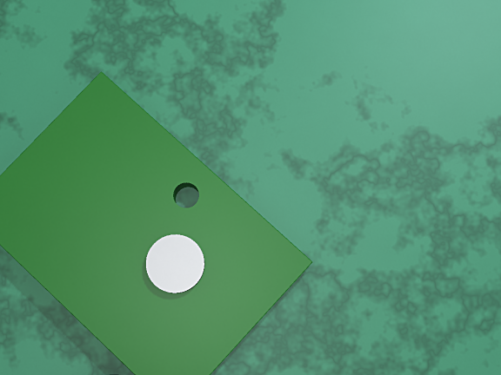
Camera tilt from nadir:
10°
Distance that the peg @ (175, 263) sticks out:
0.006 m
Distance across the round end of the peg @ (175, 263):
0.037 m
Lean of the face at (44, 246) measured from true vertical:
90°
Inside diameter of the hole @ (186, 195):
0.017 m
